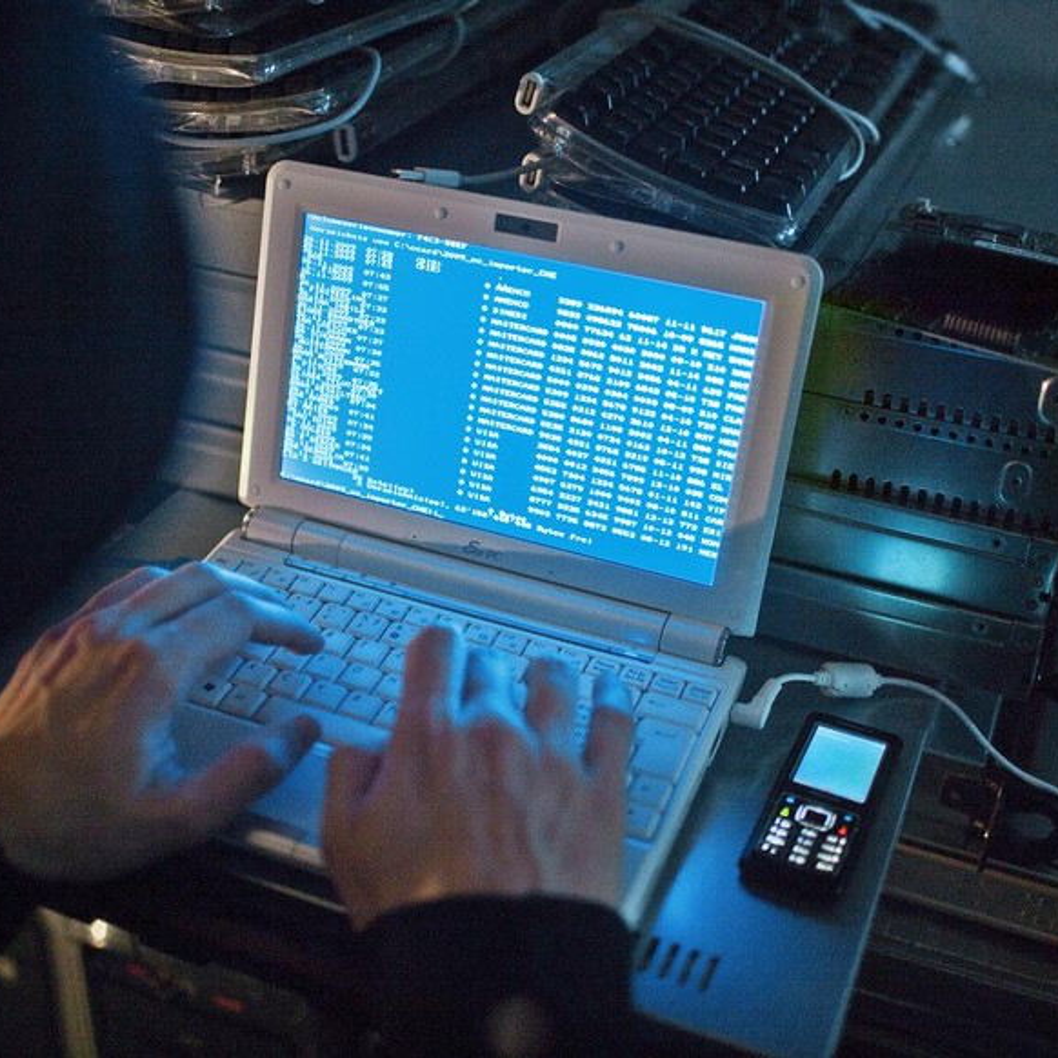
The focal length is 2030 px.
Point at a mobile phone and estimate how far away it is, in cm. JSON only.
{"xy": [818, 808], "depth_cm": 86.8}
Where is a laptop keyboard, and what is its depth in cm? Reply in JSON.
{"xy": [379, 678], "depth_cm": 89.5}
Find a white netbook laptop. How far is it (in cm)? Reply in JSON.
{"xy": [504, 468], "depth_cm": 93.4}
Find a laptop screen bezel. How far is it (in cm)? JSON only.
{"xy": [555, 244], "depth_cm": 89.4}
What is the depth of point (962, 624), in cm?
94.9
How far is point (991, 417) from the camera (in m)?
0.906
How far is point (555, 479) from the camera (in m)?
0.926
